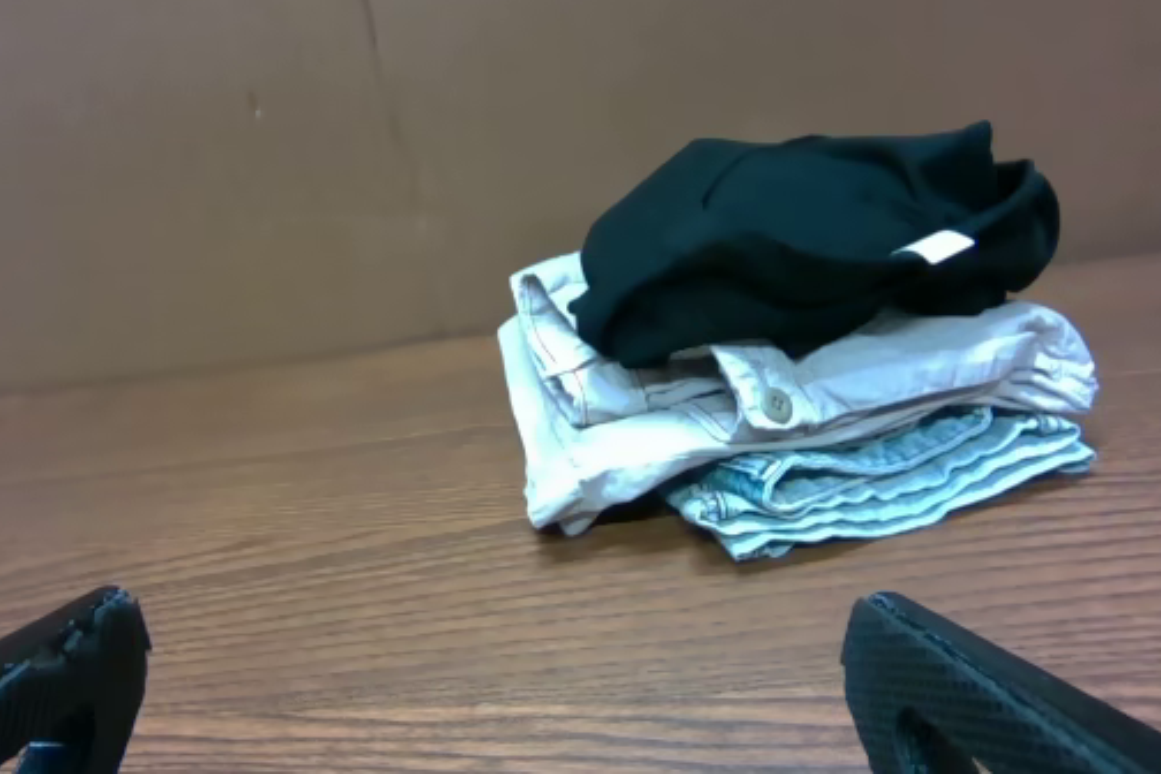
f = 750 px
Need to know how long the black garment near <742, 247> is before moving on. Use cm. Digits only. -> 23.7
